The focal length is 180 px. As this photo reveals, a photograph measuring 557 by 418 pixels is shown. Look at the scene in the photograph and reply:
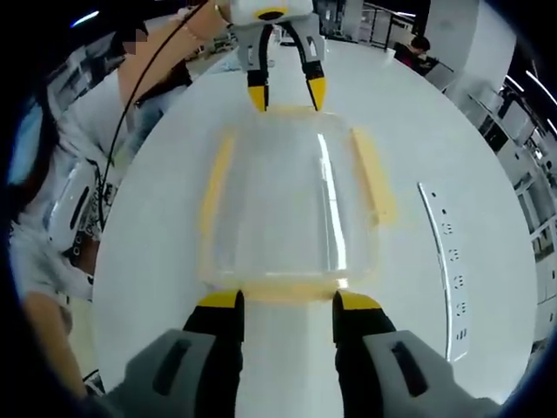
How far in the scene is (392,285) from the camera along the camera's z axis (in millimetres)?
181

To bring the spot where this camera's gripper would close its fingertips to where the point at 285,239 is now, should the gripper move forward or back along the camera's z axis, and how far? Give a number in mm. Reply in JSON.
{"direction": "forward", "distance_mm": 86}

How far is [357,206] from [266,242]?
12.6cm

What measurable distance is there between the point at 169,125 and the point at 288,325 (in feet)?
1.603

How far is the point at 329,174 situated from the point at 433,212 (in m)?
0.183

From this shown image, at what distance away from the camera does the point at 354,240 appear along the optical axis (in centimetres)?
21.0

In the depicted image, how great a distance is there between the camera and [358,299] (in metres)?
0.091

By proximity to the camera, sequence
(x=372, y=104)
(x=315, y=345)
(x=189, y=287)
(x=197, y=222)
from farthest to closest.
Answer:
(x=372, y=104) > (x=197, y=222) > (x=189, y=287) > (x=315, y=345)

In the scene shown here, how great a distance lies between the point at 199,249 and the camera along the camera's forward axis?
0.685 ft

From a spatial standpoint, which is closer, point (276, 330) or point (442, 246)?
point (276, 330)

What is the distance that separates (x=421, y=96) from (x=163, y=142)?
0.870 meters

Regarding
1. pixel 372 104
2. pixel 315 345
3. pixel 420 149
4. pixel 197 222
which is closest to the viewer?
pixel 315 345

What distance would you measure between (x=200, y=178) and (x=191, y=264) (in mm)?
135

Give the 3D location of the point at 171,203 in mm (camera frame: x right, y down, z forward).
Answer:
(-177, -13, 243)

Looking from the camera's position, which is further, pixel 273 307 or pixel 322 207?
pixel 322 207

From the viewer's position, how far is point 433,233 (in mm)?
208

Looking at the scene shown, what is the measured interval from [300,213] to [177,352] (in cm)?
19.9

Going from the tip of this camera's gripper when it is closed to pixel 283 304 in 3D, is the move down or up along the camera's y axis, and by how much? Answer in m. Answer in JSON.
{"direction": "down", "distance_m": 0.043}

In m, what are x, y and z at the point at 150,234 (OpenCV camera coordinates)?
(-0.203, 0.034, 0.218)

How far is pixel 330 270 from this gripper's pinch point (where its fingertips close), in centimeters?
7.7

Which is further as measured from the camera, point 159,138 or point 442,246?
point 159,138

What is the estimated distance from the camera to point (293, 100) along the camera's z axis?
37.1cm

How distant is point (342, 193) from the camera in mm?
242

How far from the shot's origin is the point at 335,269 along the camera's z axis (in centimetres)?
19.5

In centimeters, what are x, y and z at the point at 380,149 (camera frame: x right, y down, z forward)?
(16.9, -11.3, 28.8)

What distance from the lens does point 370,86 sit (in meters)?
0.441

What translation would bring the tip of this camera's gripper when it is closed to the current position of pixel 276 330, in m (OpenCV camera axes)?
(-0.022, 0.069, 0.037)
